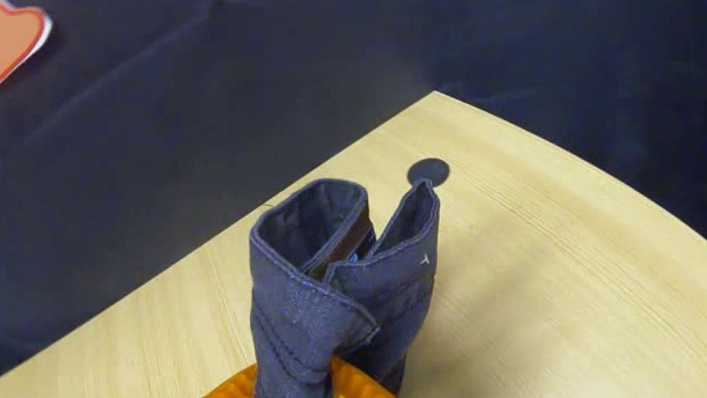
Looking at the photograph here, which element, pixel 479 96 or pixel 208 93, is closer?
pixel 208 93

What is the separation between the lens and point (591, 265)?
29.4 cm

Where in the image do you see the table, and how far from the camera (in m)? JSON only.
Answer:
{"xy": [584, 339], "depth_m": 0.248}

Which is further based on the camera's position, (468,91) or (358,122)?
(468,91)

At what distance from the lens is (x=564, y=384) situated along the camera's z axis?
0.23 metres

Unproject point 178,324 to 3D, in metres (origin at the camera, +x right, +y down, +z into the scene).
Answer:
(-0.221, 0.187, 0.416)

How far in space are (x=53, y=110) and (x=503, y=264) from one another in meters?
0.49

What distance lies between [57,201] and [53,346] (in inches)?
14.99

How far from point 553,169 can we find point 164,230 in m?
0.51

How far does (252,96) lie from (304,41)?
0.10 metres

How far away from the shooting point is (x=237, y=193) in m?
0.49

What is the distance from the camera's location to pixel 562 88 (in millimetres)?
583

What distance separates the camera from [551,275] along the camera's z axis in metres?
0.30

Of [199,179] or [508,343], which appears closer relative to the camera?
[508,343]

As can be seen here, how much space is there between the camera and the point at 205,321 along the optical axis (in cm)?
40.7

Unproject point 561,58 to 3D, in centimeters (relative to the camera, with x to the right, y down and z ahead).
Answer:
(37.9, -27.5, 53.5)

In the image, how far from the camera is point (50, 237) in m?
0.37

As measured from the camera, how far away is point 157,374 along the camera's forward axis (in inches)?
14.33

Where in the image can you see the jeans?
[330, 292]
